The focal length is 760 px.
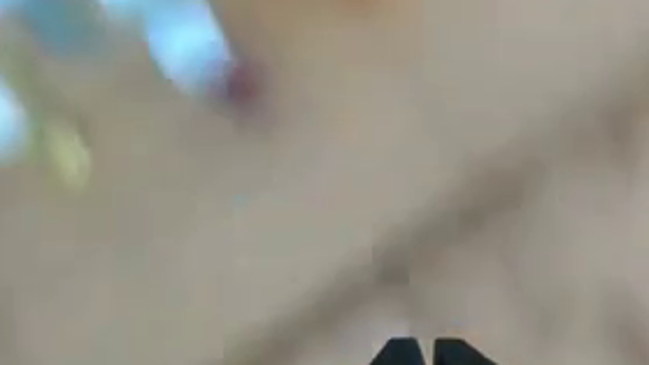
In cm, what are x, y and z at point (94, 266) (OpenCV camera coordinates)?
(-10.4, 3.8, 34.6)

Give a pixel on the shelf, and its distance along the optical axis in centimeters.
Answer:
[559, 47], 31.4 centimeters

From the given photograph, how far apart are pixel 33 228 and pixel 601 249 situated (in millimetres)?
261

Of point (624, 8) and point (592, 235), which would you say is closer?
point (624, 8)

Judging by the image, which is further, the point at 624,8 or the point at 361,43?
the point at 361,43

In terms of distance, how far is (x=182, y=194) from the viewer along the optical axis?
13.52 inches

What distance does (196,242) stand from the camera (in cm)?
33.6

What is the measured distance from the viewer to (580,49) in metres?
0.312

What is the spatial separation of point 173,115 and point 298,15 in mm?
73

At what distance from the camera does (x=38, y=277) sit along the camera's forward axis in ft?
1.155

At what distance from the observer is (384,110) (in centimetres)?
32.8

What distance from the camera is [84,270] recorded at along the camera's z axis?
0.347 meters

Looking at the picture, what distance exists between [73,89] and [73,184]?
0.154 feet

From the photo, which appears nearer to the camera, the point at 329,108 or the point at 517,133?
the point at 517,133

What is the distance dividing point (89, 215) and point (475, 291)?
0.180 meters

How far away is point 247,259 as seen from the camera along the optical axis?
0.328 m

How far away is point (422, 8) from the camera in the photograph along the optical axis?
33.5cm

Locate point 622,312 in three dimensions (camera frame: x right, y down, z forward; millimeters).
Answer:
(131, 57, 323)
